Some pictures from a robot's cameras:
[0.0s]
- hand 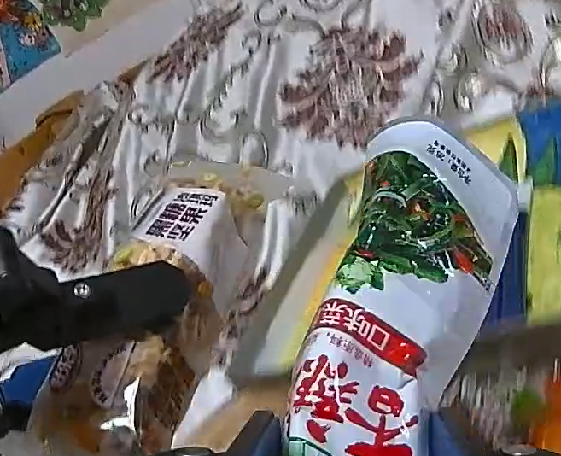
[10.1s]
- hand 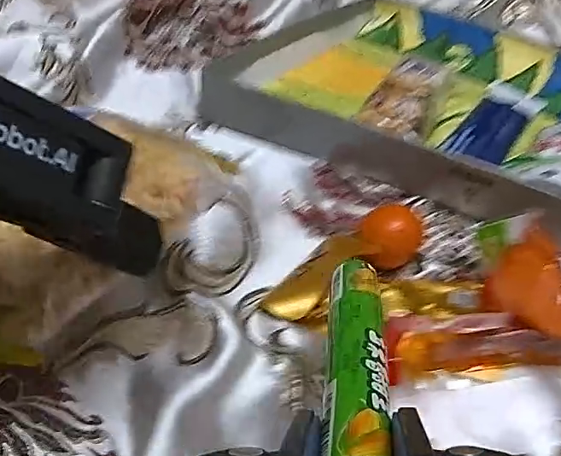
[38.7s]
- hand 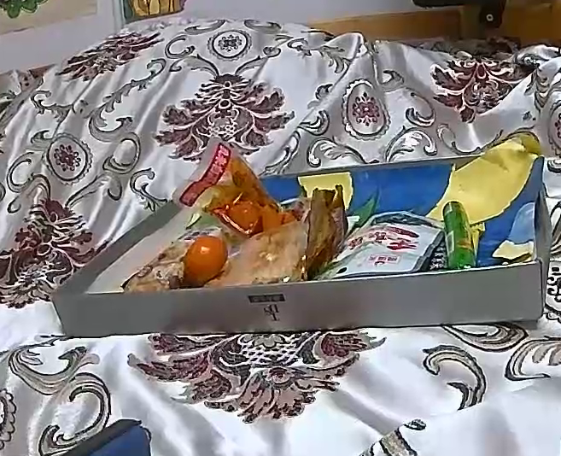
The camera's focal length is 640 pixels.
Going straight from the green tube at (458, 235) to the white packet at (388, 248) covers 2 inches.
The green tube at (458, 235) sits 16 inches from the camera.
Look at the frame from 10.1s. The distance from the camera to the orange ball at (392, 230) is 12 inches.
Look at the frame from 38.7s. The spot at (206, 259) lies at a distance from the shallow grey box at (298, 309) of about 4 inches.
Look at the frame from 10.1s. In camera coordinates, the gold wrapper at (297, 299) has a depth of 11 inches.
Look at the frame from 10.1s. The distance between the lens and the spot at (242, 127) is 15 inches.
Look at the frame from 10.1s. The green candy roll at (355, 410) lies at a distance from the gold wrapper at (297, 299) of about 6 inches.
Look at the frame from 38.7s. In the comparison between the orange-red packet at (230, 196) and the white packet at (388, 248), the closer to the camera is the white packet.
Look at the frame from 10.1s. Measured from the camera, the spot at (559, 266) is 9 inches away.
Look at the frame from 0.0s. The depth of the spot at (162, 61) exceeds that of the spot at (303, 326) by 17 inches.
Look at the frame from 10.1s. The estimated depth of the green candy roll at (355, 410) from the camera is 5 inches.
